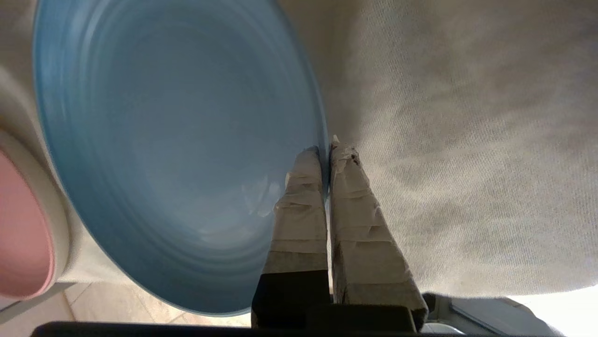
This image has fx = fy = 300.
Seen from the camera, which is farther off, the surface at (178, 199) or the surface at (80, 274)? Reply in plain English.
The surface at (80, 274).
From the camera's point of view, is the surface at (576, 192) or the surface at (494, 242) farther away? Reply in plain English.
It's the surface at (494, 242).
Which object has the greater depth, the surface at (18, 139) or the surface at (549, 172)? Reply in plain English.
the surface at (18, 139)
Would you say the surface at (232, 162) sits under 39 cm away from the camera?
yes
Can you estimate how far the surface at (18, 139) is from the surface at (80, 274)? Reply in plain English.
Around 15.0 cm, point to point.
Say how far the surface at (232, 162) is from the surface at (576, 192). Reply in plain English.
I'd say 16.4 cm.
